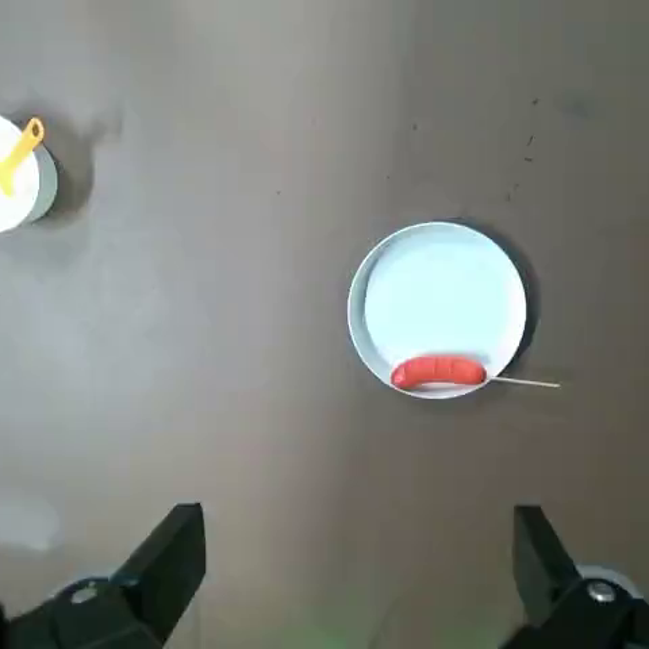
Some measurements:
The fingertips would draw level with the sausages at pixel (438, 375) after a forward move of 38.3 centimeters.
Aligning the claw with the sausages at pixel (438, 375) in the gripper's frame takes 5.6 centimeters to the right and 4.0 centimeters down.
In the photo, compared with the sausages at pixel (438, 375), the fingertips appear lower.
